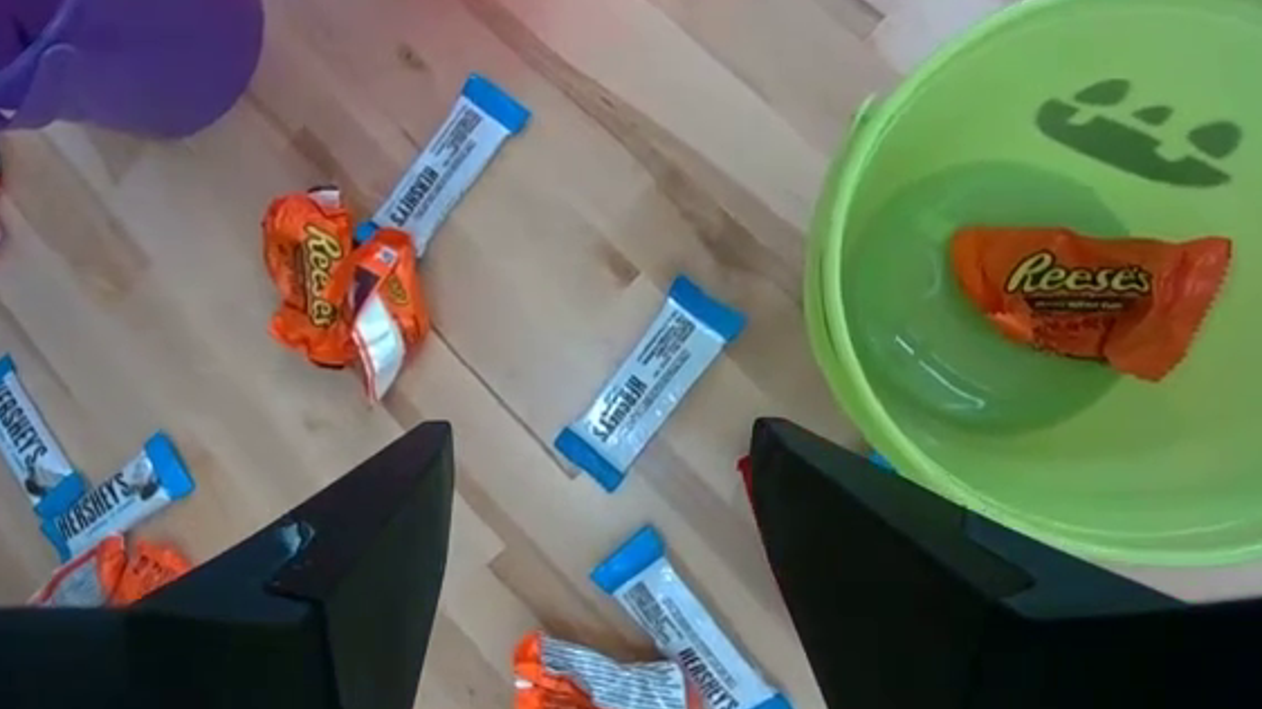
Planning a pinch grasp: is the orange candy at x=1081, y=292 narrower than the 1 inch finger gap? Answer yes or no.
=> no
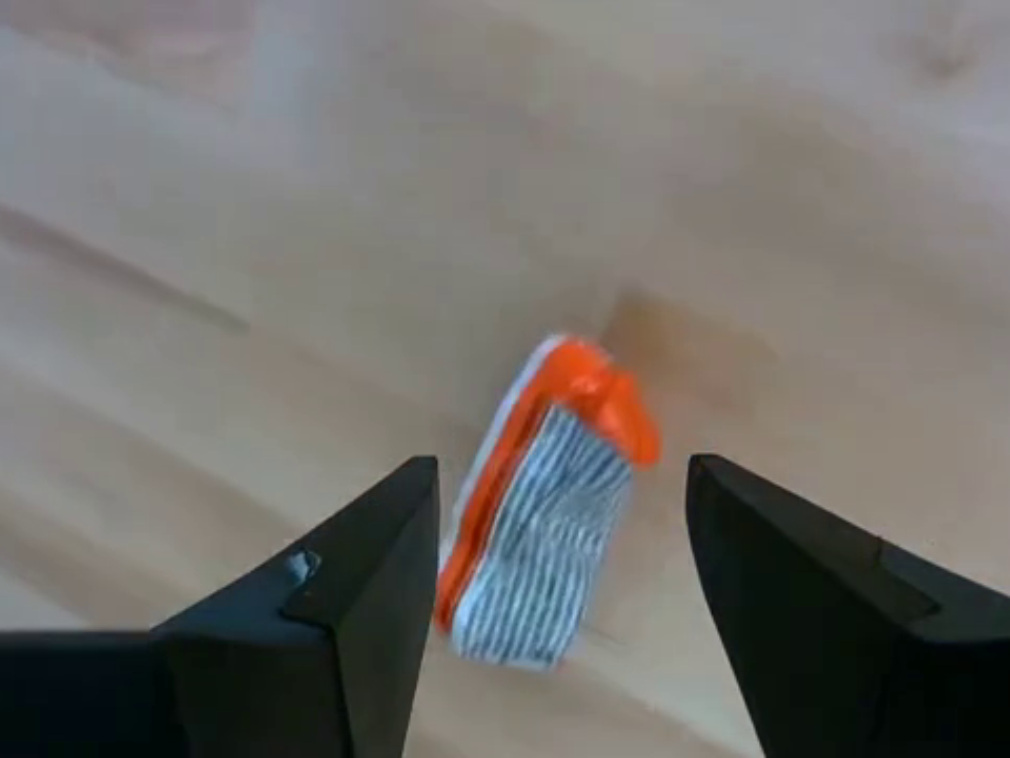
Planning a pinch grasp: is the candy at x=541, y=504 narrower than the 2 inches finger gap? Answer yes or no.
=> yes
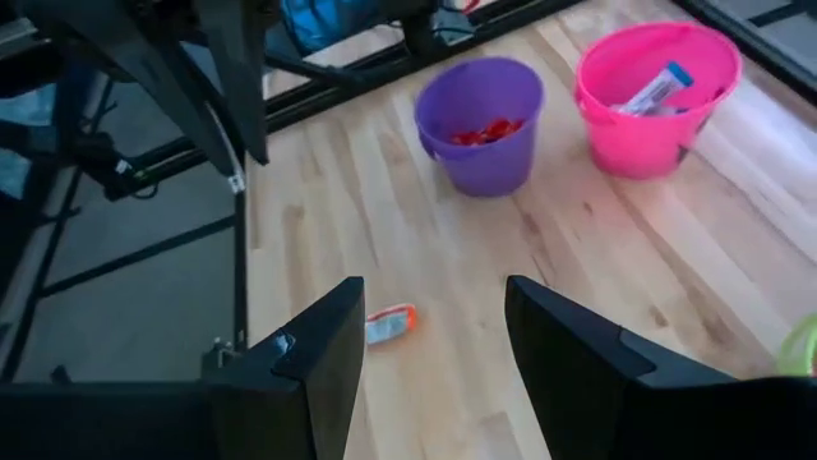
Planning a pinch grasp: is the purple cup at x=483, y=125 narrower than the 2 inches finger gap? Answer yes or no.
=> no
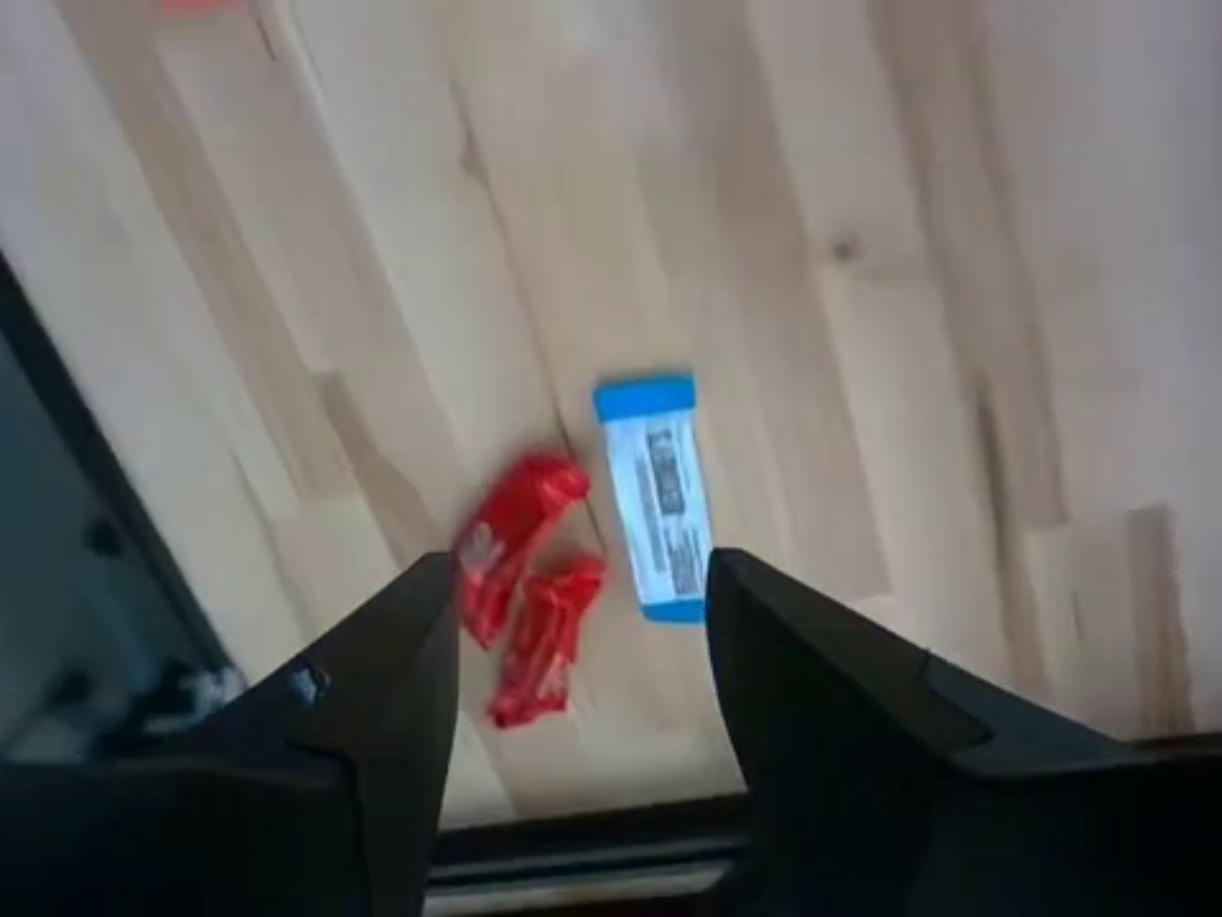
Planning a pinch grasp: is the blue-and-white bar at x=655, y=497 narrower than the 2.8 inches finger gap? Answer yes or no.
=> yes
